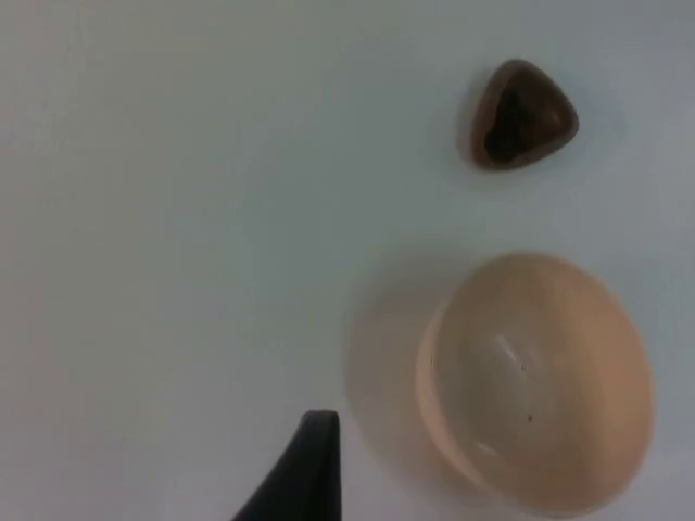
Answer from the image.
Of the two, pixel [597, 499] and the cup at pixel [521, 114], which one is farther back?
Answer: the cup at pixel [521, 114]
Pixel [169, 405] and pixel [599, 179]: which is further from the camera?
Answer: pixel [599, 179]
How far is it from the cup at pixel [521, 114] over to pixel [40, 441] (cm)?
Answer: 36.8cm
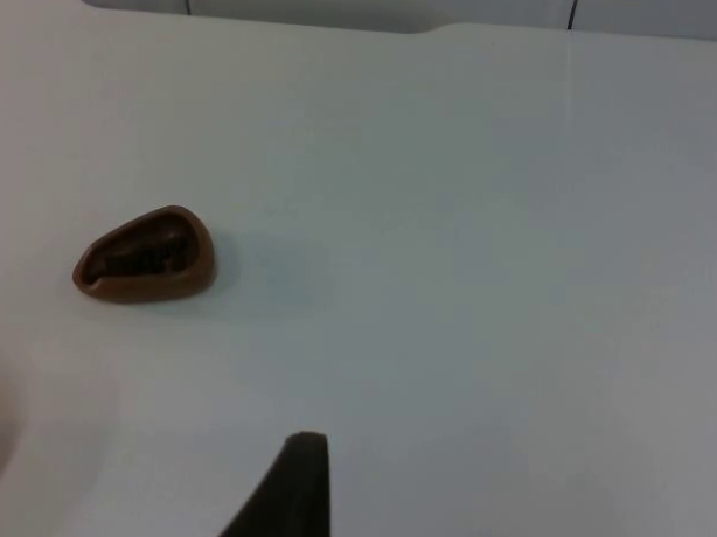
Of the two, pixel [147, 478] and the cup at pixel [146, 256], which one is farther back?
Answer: the cup at pixel [146, 256]
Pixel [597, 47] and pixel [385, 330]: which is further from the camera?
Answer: pixel [597, 47]
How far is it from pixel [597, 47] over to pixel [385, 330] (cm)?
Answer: 39.7cm
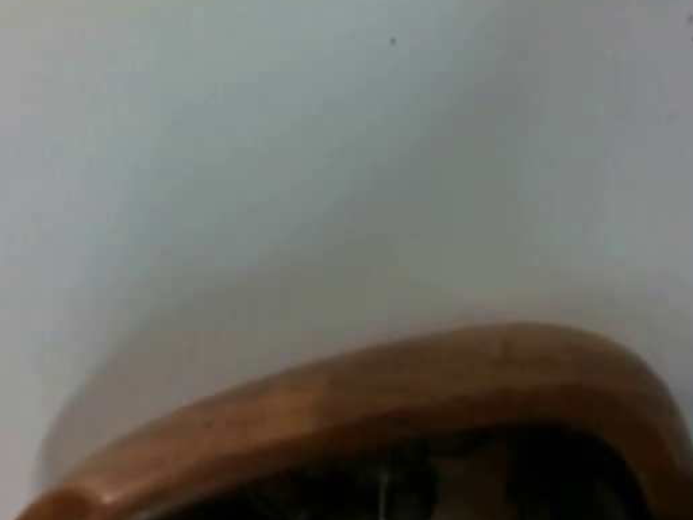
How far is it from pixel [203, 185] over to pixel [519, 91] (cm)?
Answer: 4.5cm
